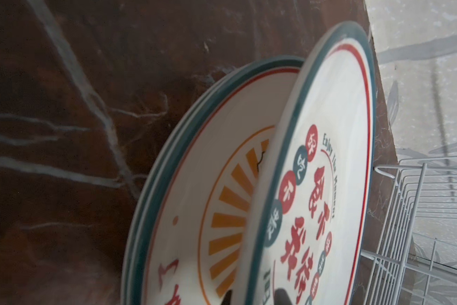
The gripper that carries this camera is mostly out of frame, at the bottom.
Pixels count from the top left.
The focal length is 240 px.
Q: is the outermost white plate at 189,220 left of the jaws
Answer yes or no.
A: Yes.
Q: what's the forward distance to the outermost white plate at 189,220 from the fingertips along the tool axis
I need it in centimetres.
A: Approx. 1.8 cm.
